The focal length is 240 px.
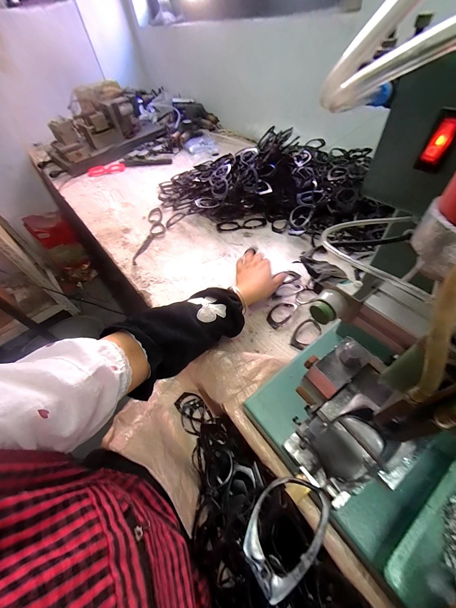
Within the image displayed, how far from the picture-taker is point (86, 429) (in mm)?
253

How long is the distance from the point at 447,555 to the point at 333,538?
0.379 ft

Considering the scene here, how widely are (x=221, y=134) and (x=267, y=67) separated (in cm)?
43.3

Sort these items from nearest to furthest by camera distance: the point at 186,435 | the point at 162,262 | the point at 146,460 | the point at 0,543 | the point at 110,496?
the point at 0,543, the point at 110,496, the point at 146,460, the point at 186,435, the point at 162,262

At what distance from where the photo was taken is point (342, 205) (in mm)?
599

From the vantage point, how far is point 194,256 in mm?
668

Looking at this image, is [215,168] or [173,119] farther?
[173,119]

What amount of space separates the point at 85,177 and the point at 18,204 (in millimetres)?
675

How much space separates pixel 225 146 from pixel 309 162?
0.583 metres

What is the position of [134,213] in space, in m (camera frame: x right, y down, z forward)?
(-0.323, -0.312, 0.828)

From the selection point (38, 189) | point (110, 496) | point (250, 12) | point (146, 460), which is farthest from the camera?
point (38, 189)

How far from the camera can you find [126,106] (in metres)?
1.009

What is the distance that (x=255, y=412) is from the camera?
0.364 m

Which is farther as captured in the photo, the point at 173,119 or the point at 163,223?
the point at 173,119

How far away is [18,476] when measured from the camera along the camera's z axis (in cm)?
19.3

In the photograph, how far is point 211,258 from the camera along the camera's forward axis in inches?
25.95

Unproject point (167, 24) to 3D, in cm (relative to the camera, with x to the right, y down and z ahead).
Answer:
(-26.1, -120.4, 103.0)

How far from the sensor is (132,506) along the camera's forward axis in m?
0.253

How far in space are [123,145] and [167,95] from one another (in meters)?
0.442

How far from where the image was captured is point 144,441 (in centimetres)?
38.7

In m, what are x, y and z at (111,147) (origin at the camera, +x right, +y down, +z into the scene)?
(-0.500, -0.672, 1.030)

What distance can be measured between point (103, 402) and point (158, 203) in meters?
0.751

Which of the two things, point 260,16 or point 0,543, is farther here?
point 260,16
